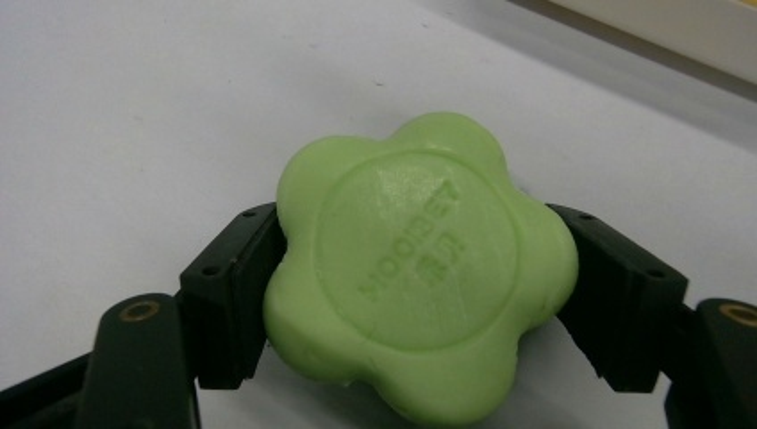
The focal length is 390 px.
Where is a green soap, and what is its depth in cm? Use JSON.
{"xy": [429, 265], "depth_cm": 6.5}
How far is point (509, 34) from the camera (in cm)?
12.8
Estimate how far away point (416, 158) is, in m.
0.069
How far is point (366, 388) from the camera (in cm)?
9.9
